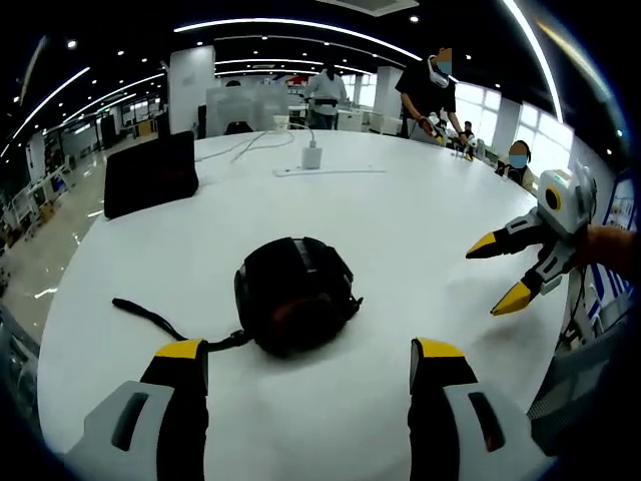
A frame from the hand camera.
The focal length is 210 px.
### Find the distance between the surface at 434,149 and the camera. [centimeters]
114.2 cm

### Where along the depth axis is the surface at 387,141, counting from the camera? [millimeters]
1014 mm

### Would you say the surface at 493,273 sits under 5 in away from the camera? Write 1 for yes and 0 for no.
0

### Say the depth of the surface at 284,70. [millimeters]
4697 mm

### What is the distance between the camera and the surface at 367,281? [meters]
0.244 m

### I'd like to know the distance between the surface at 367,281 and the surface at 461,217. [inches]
13.2 in

